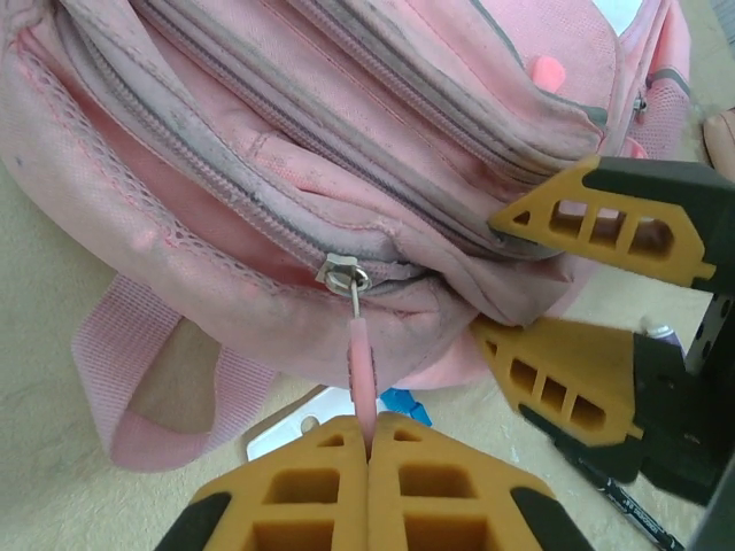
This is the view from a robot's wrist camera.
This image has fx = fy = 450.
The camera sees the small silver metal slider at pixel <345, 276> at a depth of 11.2 centimetres.
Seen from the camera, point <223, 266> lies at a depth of 11.8 centimetres.
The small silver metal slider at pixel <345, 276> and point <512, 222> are 6.6 centimetres apart.
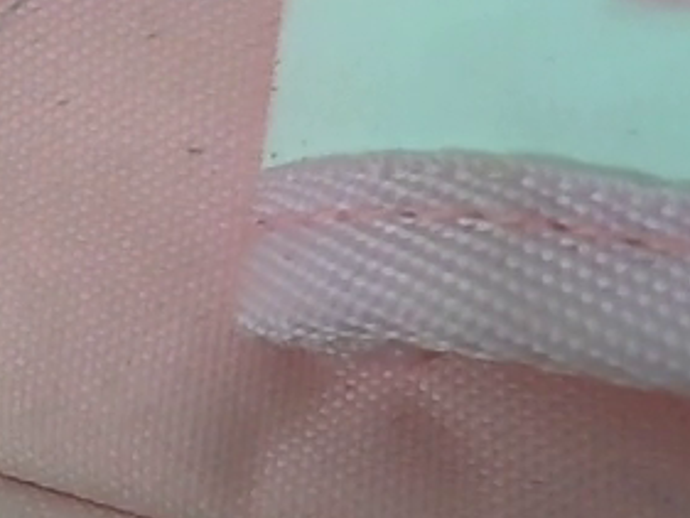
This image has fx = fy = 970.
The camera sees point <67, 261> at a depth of 8.4 centimetres.
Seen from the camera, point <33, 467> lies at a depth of 8.3 centimetres.
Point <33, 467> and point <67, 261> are 1.9 centimetres apart.
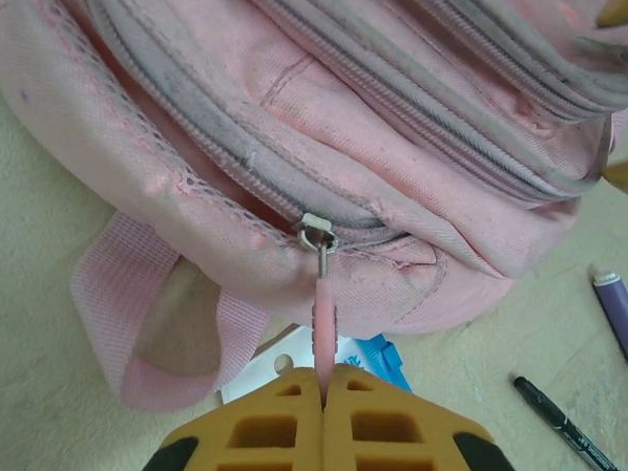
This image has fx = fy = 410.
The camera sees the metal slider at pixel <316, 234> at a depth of 10.2 centimetres.
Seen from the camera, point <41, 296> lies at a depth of 12.1 centimetres.
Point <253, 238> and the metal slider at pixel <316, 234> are 1.6 centimetres apart.
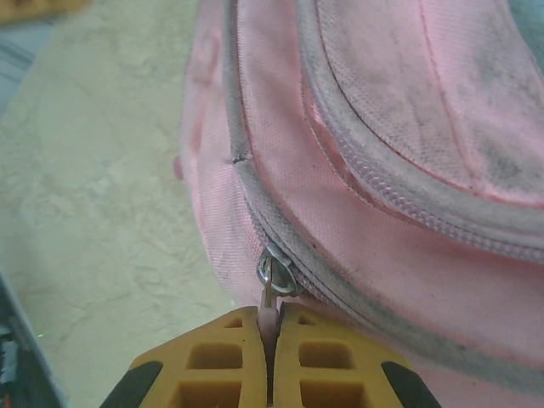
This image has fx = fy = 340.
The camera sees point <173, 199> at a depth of 27.7 centimetres.
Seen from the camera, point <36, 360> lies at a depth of 31.3 centimetres.
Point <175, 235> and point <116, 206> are 7.8 centimetres apart.
